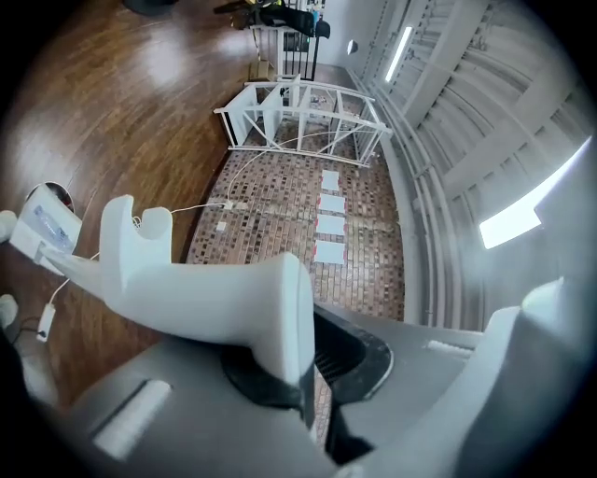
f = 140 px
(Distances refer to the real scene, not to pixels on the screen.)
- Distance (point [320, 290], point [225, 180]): 1.61 meters.
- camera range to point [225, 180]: 1.52 meters.
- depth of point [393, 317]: 1.15 meters.
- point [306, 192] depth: 1.53 meters.
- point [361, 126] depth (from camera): 1.21 meters.
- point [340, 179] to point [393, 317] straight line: 1.65 meters.
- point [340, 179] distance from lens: 1.64 meters.
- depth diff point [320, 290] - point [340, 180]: -0.43 meters.
